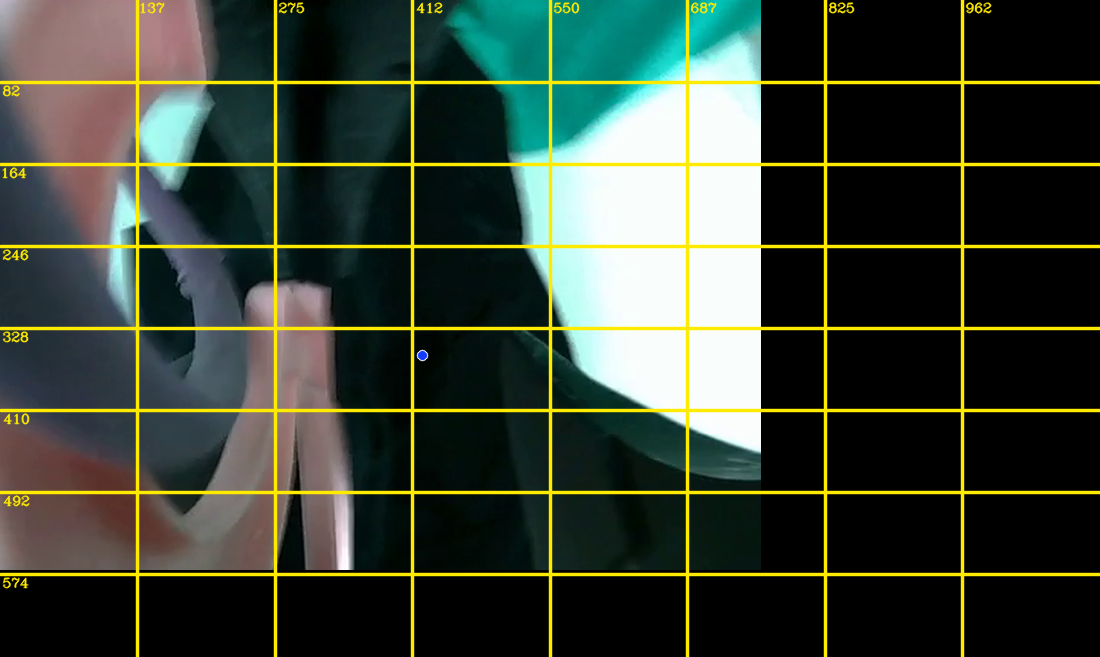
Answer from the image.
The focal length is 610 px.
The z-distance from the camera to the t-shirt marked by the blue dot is 36.4 cm.
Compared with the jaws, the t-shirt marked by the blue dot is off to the right.
